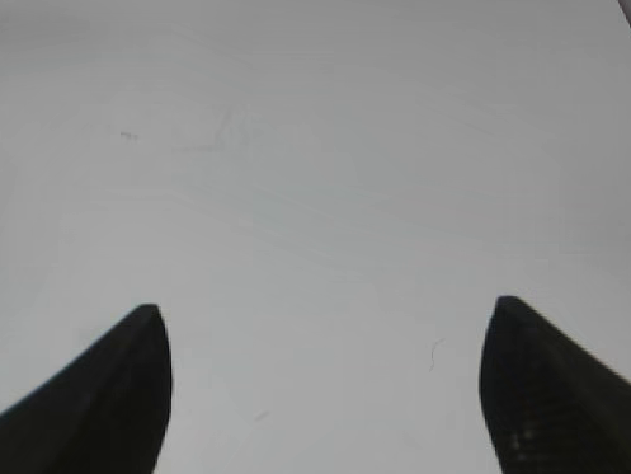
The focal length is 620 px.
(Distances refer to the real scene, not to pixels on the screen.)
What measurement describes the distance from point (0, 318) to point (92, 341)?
5.4cm

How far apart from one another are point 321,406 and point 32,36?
0.379 meters

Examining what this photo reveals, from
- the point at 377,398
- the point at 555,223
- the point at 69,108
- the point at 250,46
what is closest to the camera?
the point at 377,398

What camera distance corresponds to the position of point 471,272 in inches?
14.84

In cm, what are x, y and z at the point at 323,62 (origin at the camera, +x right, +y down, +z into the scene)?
(0.6, -13.8, 49.2)

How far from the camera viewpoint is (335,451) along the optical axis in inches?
12.27

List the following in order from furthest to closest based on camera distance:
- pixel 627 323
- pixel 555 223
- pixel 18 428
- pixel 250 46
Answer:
pixel 250 46 > pixel 555 223 > pixel 627 323 > pixel 18 428

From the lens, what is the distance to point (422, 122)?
45.4 cm

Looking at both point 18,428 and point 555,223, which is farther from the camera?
point 555,223

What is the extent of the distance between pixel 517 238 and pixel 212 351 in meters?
0.200

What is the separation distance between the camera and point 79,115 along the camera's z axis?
0.450 m

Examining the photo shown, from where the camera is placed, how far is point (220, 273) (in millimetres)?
373

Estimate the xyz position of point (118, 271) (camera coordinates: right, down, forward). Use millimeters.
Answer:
(-116, 20, 373)

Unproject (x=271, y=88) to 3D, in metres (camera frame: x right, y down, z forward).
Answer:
(-0.034, -0.113, 0.473)

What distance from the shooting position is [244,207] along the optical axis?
15.86 inches

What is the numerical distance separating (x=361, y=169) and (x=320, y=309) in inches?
4.47

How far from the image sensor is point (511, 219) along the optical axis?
40.2 cm

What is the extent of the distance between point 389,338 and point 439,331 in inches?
1.17

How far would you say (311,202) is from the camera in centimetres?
40.7

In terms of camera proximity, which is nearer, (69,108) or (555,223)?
(555,223)

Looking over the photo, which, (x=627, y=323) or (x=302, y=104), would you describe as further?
(x=302, y=104)

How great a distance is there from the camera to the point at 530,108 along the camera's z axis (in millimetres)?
467

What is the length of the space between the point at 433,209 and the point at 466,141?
0.070 metres
